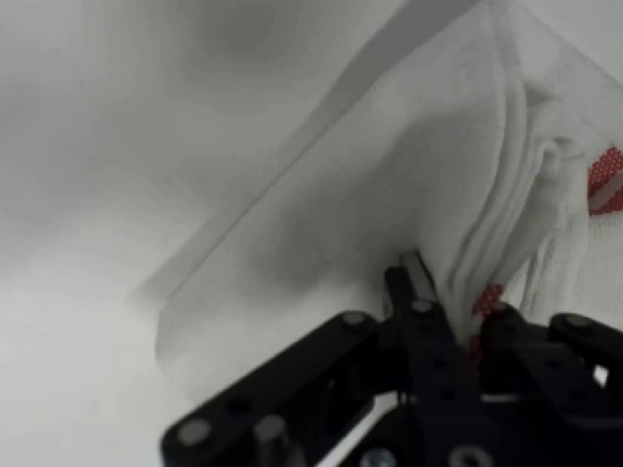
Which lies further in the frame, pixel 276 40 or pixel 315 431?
pixel 276 40

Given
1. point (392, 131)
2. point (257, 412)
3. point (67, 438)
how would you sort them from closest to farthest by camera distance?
point (257, 412) < point (392, 131) < point (67, 438)

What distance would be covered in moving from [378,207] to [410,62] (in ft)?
0.169

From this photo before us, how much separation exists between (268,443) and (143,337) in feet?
0.395

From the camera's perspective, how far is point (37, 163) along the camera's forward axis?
16.1 centimetres

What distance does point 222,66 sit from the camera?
147 mm

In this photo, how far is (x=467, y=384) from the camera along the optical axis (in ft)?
0.295

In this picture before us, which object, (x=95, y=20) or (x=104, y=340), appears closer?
(x=95, y=20)

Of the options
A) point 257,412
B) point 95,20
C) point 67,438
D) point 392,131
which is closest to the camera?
point 257,412

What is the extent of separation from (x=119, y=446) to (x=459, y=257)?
0.545 ft

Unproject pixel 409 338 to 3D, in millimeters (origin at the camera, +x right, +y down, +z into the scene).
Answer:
(24, 25, 113)

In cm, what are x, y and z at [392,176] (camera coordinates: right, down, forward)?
(3.0, -2.1, 17.1)

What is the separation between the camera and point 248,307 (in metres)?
0.191

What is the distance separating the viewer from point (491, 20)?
15.3 cm

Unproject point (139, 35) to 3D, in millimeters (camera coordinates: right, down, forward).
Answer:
(-50, -58, 144)

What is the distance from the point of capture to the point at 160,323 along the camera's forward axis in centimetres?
19.0

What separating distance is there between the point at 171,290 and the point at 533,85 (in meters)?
0.153

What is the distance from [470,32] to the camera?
0.505 ft

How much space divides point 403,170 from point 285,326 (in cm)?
7.9

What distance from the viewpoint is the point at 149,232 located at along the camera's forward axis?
172 millimetres

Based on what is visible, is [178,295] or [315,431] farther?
[178,295]

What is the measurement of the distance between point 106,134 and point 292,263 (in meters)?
0.078

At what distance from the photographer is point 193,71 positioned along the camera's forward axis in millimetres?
148
